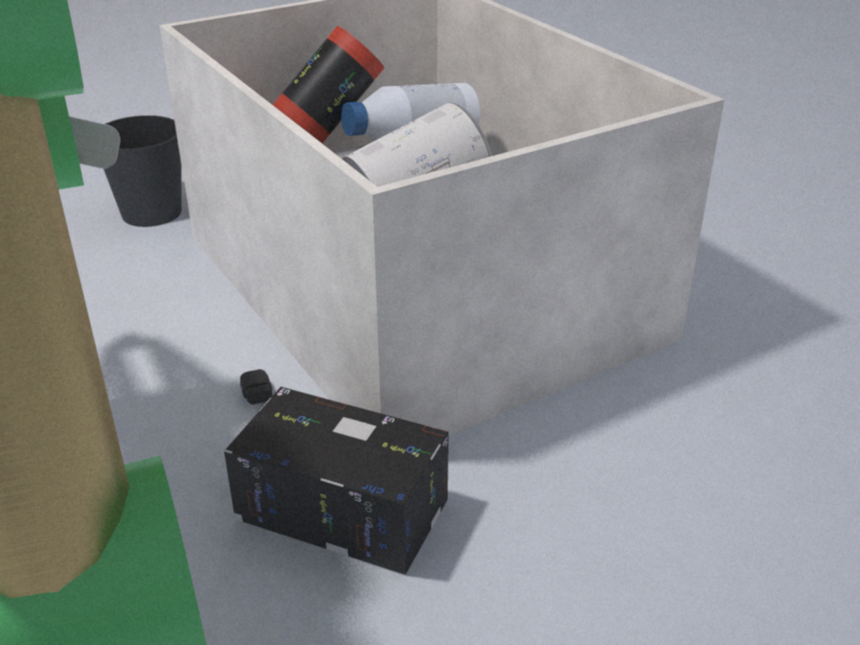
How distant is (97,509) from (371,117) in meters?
0.61

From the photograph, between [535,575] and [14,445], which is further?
[535,575]

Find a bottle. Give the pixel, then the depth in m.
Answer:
(329, 84), 0.874 m

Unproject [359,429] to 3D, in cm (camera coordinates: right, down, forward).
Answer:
(-4.7, 7.2, 64.3)

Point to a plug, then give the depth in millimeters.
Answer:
[256, 386], 765 millimeters

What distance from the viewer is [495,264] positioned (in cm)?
67.3

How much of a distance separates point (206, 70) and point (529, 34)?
0.30 meters

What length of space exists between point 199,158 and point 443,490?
0.41 m

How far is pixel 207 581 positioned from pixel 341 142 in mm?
543

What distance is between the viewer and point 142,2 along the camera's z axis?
5.578 ft

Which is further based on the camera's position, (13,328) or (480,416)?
(480,416)

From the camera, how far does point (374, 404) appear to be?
690 millimetres

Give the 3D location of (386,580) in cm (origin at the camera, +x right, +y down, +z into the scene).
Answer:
(-2.8, 16.6, 61.9)

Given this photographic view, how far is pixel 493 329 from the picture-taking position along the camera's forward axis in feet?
2.31

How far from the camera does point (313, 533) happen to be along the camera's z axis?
2.087ft

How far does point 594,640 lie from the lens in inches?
22.84

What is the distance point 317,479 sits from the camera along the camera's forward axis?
60.5 centimetres

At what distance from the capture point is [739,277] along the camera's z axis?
36.50 inches

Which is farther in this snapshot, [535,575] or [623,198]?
[623,198]
